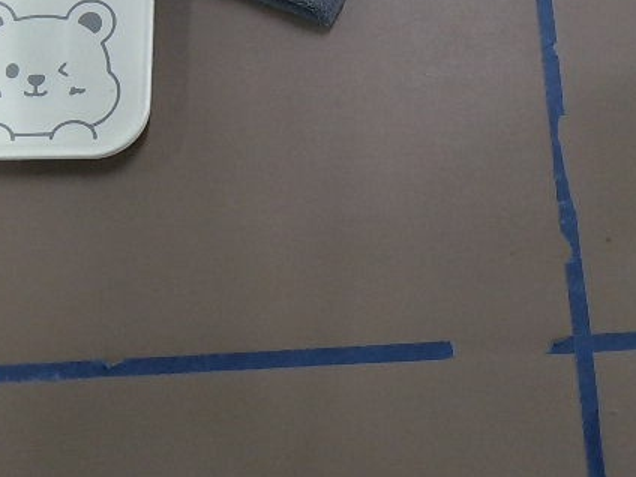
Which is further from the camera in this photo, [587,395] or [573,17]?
[573,17]

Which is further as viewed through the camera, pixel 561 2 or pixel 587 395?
pixel 561 2

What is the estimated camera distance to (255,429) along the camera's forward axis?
1.276 feet

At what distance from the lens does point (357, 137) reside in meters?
0.410

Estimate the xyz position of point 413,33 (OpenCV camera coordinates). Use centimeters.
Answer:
(5.8, -12.5, 41.8)

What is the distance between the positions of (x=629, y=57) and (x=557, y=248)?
0.413 ft

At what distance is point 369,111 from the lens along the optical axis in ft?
1.353

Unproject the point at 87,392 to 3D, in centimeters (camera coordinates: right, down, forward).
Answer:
(-12.9, 8.6, 39.4)

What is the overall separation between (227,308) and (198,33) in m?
0.169

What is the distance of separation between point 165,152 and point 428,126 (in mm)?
157

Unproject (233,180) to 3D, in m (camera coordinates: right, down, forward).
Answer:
(-0.050, -0.034, 0.409)

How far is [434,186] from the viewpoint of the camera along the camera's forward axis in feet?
1.328

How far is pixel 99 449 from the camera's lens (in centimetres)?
39.0

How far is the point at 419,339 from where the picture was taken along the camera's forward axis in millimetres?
393

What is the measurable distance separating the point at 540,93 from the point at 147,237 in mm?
248

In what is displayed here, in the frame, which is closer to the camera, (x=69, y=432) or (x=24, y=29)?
(x=69, y=432)

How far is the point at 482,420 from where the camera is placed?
38.6cm

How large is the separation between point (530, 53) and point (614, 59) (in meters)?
0.050

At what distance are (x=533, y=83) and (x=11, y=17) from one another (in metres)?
0.324

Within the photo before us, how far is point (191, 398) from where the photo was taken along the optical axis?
0.392 meters

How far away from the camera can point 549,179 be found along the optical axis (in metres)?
0.403
